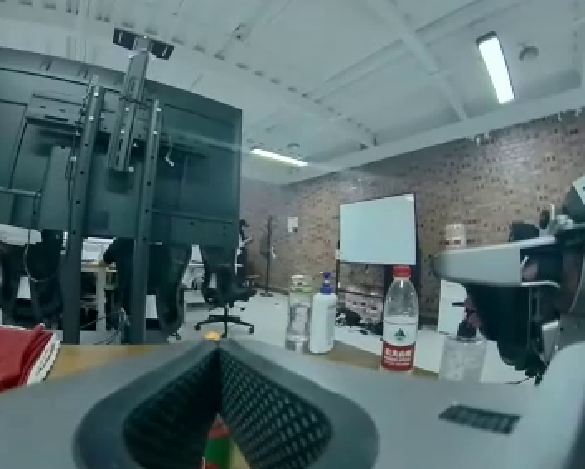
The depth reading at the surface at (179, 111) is one hundred three centimetres.
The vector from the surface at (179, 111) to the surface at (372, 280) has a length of four hundred three centimetres.
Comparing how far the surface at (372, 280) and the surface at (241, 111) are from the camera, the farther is the surface at (372, 280).
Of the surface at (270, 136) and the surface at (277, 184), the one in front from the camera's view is the surface at (270, 136).
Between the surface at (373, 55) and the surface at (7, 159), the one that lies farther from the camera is the surface at (373, 55).
